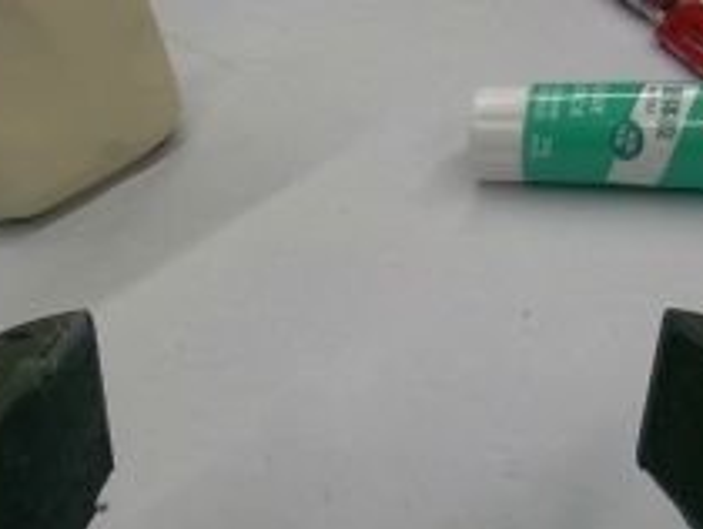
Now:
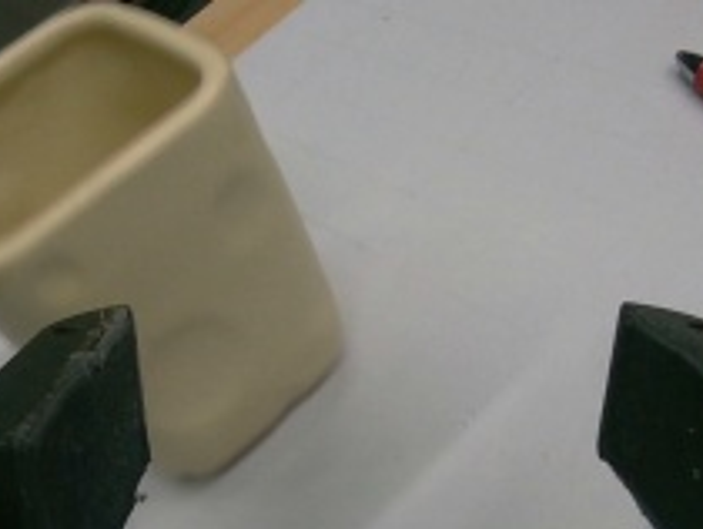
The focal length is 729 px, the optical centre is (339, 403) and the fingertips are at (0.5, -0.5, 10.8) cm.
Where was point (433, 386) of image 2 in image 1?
[258, 161]
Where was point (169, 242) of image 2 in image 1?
out of view
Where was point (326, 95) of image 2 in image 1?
out of view
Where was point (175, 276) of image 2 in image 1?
out of view
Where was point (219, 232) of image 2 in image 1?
out of view
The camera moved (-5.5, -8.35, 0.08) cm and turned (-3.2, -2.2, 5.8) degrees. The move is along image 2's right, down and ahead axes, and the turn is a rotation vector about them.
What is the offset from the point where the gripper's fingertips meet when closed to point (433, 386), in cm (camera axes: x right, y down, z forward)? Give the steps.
Same point in image 1: (258, 161)
Lens distortion: small
Corrected for the turn = (258, 161) rotated by (3.2, 2.2, -5.8) degrees = (258, 124)
Disparity in y = 124 - 386 = -262 px
Pixels from centre = 124 - 403 = -279 px
Depth = (focal length × move down - pixels from centre × move ahead) / disparity = (729 × (-8.35) - (-279) × 0.08) / (-262) = (-6087.15 - (-22.32)) / (-262) = -6064.83 / (-262) = 23.1 cm
Right of the camera = (x - centre x) × depth / focal length = (433 - 339) × 23.1 / 729 = 3.0 cm
Down from the camera = (y - centre y) × depth / focal length = (386 - 403) × 23.1 / 729 = -0.5 cm
From the fingertips = (right, down, depth) - fingertips = (3.0, -0.5, 23.1) - (0.5, -0.5, 10.8) = (2.5, 0.0, 12.3) cm
Would closing now pinch that exact spot? no
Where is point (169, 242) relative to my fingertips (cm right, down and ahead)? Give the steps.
Same point in image 1: out of view, so can't triangulate
Estimated depth ≈ 17.3 cm
Right of the camera = (x - centre x) × depth / focal length = (169 - 339) × 17.3 / 729 = -4.0 cm
Down from the camera = (y - centre y) × depth / focal length = (242 - 403) × 17.3 / 729 = -3.8 cm
From the fingertips = (right, down, depth) - fingertips = (-4.0, -3.8, 17.3) - (0.5, -0.5, 10.8) = (-4.5, -3.3, 6.5) cm
Would closing now pinch that exact spot? no
